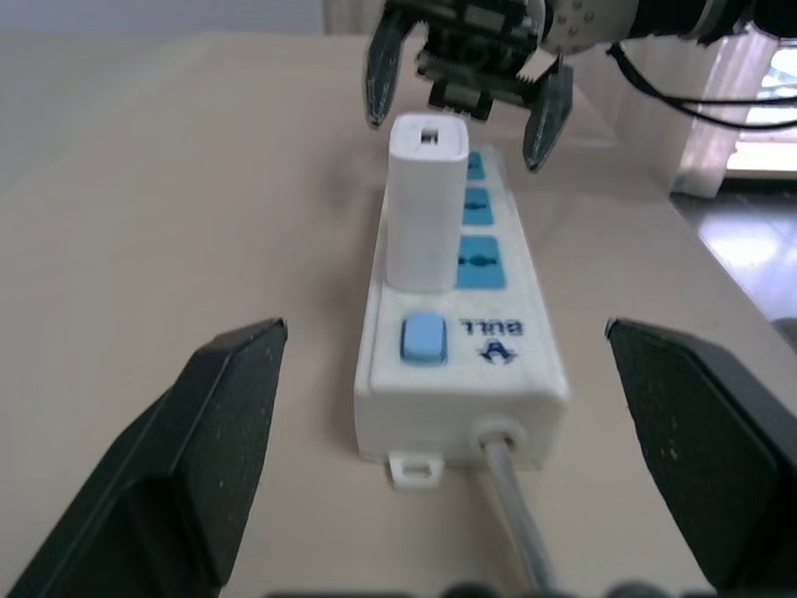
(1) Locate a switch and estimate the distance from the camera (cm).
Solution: (x=424, y=336), 13.7 cm
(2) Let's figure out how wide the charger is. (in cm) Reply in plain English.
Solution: The real-world width of the charger is close to 2.2 cm.
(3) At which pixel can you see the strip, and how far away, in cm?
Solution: (x=497, y=375), 13.1 cm
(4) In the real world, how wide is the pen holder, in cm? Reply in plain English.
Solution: There isn't a pen holder in this view.
